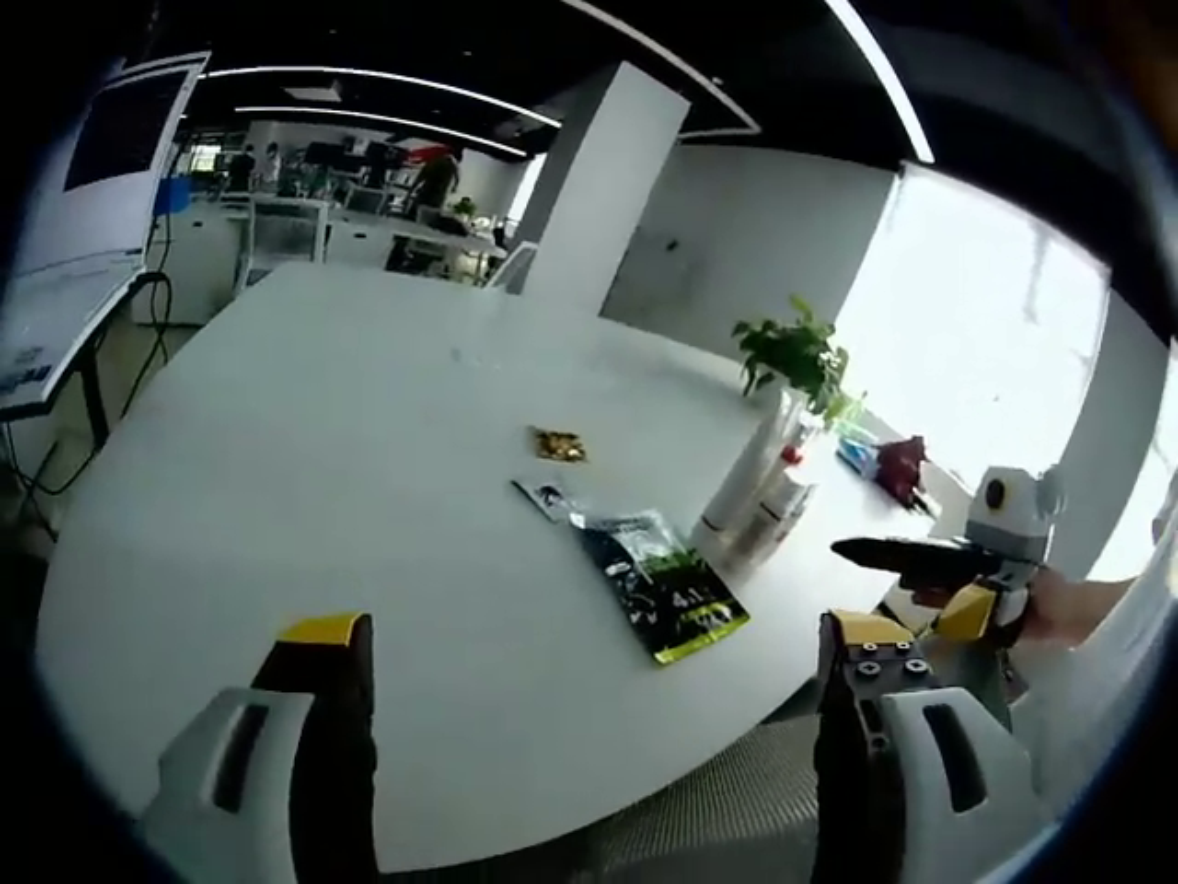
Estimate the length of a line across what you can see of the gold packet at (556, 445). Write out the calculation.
True size ~ 6.2 cm
Edge pixels: (534, 443), (584, 449)
Size in pixels = sqrt((584 - 534)**2 + (449 - 443)**2) = 50 px
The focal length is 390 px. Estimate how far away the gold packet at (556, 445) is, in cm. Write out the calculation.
Distance from the camera = focal length * true size / size in pixels = 390 * 6.2 / 50 = 48.4 cm
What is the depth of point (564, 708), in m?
0.197
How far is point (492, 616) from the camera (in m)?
0.237
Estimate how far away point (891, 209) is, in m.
1.745
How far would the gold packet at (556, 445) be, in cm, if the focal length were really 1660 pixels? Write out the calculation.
Distance from the camera = focal length * true size / size in pixels = 1660 * 6.2 / 50 = 205.8 cm
